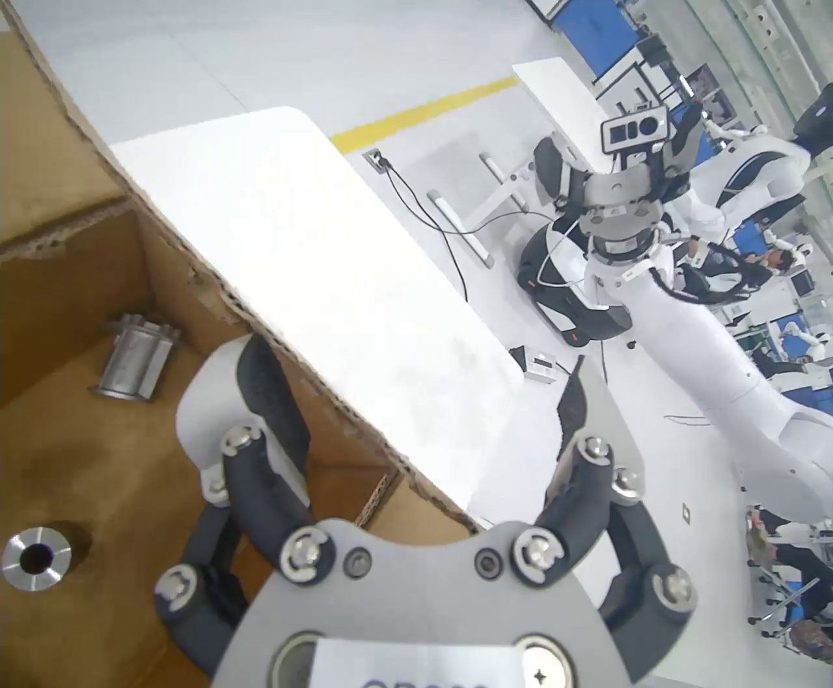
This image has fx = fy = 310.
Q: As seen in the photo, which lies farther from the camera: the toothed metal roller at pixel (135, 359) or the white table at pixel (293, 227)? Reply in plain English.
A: When the toothed metal roller at pixel (135, 359) and the white table at pixel (293, 227) are compared by camera distance, the farther is the white table.
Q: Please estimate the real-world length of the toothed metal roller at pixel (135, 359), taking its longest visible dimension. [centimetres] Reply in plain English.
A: The longest side of the toothed metal roller at pixel (135, 359) is approximately 6.1 centimetres.
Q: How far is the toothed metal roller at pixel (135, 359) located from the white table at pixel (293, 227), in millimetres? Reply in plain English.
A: The segment joining the toothed metal roller at pixel (135, 359) and the white table at pixel (293, 227) has a length of 239 millimetres.
